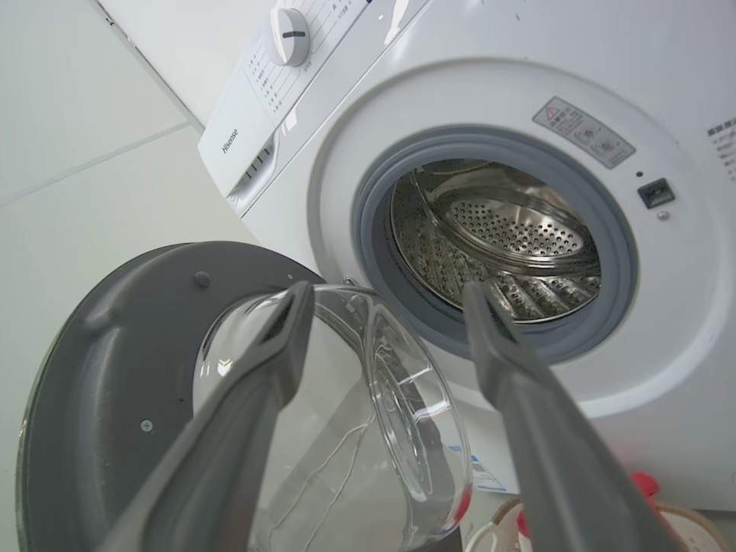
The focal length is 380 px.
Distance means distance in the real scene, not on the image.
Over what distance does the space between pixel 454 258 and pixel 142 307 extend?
2.003ft

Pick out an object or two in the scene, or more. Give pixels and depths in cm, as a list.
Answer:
- drum (507, 237): 76.4 cm

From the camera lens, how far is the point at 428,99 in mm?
358

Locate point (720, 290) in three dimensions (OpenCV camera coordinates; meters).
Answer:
(0.312, 0.013, 0.315)

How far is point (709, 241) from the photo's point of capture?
303 millimetres

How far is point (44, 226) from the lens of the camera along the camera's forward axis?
3.342 feet

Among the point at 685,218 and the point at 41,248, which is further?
the point at 41,248

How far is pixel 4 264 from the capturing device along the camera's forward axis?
94.1cm

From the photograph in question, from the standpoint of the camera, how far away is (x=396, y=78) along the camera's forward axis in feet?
1.153

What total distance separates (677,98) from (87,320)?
17.20 inches

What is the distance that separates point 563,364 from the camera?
0.474 meters

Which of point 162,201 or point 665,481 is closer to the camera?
point 665,481

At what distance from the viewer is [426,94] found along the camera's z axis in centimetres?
35.5

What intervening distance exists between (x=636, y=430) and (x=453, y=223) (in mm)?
486

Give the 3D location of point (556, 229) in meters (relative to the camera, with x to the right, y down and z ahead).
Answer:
(0.359, -0.089, 0.705)

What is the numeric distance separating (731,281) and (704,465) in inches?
11.28

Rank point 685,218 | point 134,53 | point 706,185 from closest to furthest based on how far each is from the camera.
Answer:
1. point 706,185
2. point 685,218
3. point 134,53

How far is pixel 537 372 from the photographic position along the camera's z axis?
81mm
